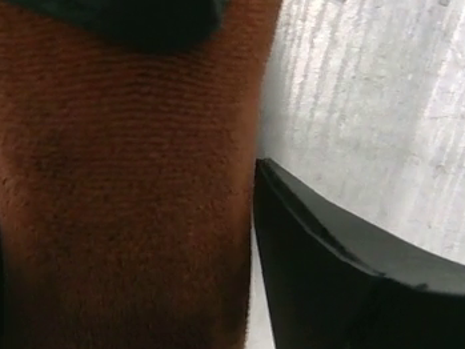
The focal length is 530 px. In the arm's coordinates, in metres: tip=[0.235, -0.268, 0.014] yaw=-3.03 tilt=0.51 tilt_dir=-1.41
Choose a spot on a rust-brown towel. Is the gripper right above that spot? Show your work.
Rust-brown towel: pixel (116, 151)
Spot straight below the gripper: (144, 167)
Gap right in the picture ≈ -0.002 m
Gap up in the picture ≈ 0.030 m
Picture right, in the arm's axes = (cos(yaw), sin(yaw)) = (cos(-3.03), sin(-3.03)) = (-0.994, -0.111)
Picture up, in the arm's axes = (-sin(yaw), cos(yaw)) = (0.111, -0.994)
Move = gap right · picture right + gap up · picture up = -0.002 · (-0.994, -0.111) + 0.030 · (0.111, -0.994) = (0.005, -0.030) m
New position = tip + move = (0.235, -0.268) + (0.005, -0.030) = (0.240, -0.298) m
Length of the move = √(0.005² + (-0.030)²) = 0.030 m
Lined up (within 0.02 m)? 0.030 ≥ 0.02, so no
